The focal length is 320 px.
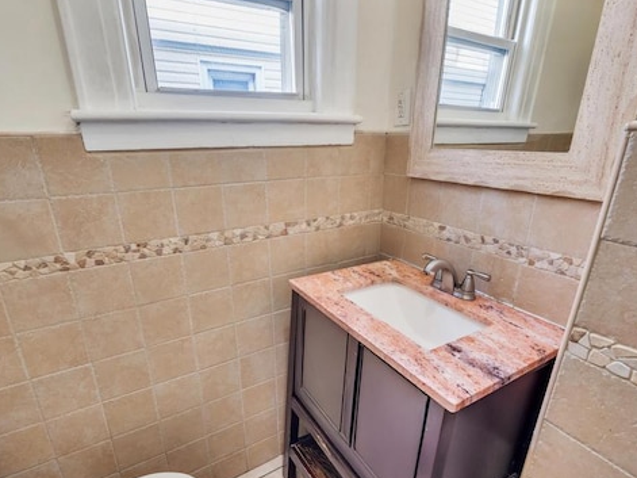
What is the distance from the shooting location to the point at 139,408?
104cm

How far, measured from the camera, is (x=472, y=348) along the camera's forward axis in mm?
777

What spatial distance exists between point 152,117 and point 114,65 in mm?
140

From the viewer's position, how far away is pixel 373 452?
834mm

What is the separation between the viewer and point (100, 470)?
3.35ft

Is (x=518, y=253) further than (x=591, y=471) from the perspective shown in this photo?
Yes

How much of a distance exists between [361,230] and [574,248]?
70 cm

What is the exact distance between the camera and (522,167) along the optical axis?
90cm

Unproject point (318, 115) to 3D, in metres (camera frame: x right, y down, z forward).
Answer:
(0.00, -0.40, 1.09)

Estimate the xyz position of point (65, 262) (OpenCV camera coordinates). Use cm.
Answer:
(-68, 6, 84)

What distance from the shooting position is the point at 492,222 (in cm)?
100

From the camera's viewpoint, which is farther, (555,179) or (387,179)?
(387,179)

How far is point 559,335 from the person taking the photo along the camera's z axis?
2.77 ft

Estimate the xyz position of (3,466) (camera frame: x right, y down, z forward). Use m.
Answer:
(-0.91, 0.66, 0.87)

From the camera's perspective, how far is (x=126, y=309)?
95 centimetres

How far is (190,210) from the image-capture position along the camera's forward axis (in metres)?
0.98

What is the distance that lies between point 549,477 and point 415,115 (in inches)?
41.8

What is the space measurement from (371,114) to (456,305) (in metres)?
0.75

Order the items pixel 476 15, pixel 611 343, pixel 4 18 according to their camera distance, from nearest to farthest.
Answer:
pixel 611 343 → pixel 4 18 → pixel 476 15

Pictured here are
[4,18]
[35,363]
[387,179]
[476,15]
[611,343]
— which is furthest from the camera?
[387,179]

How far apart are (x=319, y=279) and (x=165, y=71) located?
31.5 inches

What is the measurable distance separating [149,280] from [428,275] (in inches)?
37.8

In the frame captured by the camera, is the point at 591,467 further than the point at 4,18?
No
